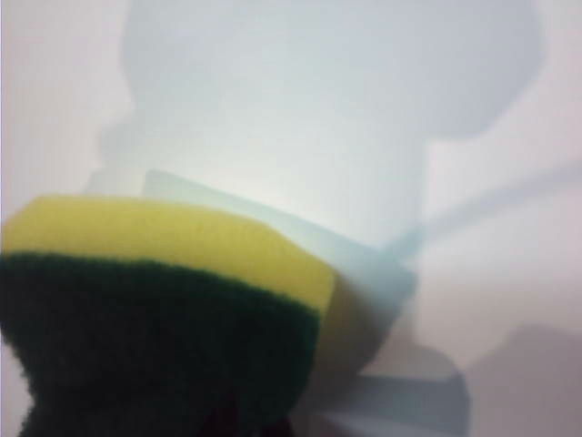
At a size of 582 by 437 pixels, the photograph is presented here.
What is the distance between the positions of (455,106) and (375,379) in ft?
0.179

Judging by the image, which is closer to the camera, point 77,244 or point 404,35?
point 404,35

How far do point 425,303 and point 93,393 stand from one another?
0.241 feet

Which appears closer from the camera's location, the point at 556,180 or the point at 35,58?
the point at 556,180

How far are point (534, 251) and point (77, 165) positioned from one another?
4.21 inches

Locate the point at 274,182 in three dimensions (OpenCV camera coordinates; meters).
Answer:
(-0.005, -0.007, 0.084)

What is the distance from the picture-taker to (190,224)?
93mm

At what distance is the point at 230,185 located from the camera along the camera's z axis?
8.9cm

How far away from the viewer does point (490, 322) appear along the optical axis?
2.81 inches

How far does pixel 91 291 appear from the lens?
91 mm

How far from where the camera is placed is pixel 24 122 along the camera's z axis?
11.6cm

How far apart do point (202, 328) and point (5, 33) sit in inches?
3.82

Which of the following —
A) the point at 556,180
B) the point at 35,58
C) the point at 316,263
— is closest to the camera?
the point at 556,180

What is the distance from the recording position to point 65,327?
0.298ft

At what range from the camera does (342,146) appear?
76 mm

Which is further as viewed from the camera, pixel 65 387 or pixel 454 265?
pixel 65 387

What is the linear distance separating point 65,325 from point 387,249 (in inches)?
2.80

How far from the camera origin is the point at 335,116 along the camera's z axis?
2.97 inches

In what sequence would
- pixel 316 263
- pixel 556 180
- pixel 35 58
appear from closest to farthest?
pixel 556 180, pixel 316 263, pixel 35 58

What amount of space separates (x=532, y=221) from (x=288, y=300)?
46 millimetres

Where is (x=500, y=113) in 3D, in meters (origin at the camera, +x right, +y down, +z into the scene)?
(0.031, -0.016, 0.064)

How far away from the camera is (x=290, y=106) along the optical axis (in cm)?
7.9

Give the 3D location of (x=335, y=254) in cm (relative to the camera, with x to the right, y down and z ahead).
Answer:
(0.8, 0.7, 8.2)
